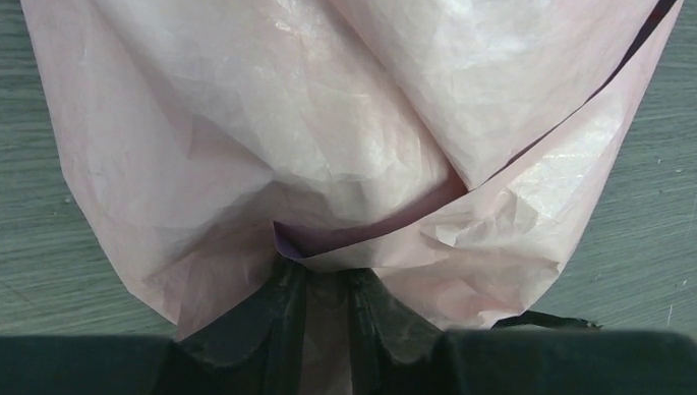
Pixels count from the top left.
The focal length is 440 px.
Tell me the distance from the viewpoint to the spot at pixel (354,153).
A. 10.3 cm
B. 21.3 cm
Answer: A.
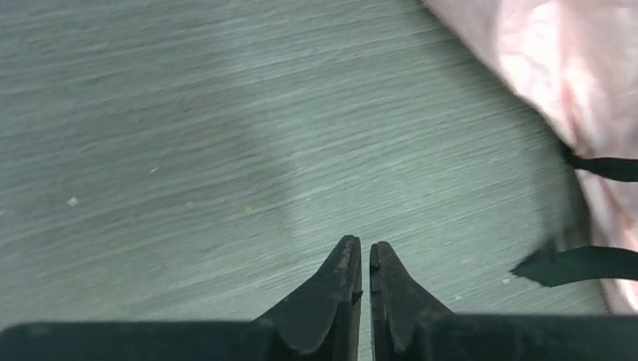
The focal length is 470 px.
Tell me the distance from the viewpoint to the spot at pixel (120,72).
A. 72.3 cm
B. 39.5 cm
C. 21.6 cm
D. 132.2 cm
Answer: C.
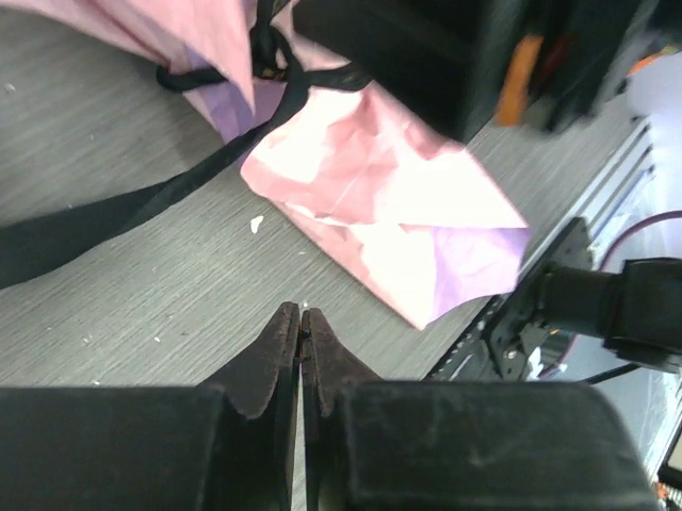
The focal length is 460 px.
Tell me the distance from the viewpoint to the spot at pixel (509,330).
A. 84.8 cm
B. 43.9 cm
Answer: B.
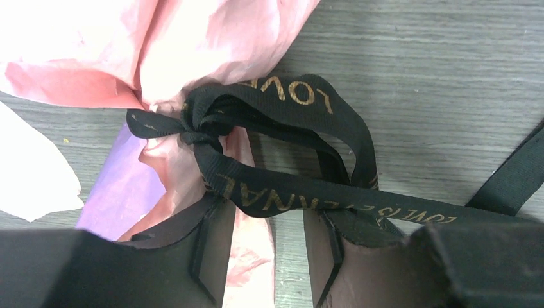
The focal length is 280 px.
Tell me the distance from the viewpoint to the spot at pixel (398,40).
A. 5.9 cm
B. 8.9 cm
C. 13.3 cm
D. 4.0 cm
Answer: C.
